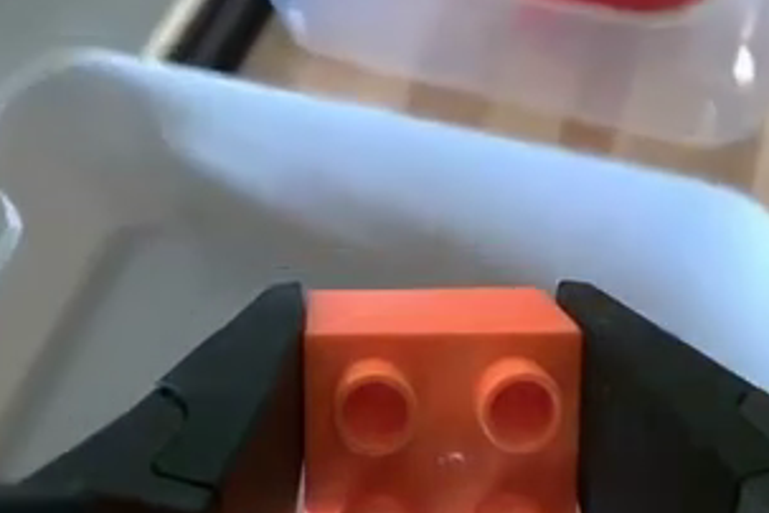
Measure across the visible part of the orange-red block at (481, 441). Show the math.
Real size ~ 3.0 cm
Edge pixels: (305, 441), (577, 441)
Apparent size = 577 - 305 = 272 px
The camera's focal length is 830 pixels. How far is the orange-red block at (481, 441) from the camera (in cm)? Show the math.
Depth = focal length * real size / apparent size = 830 * 3.0 / 272 = 9.2 cm
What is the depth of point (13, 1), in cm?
178.2
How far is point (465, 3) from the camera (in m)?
0.254
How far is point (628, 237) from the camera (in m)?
0.187
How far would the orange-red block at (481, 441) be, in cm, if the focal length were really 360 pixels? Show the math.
Depth = focal length * real size / apparent size = 360 * 3.0 / 272 = 4.0 cm
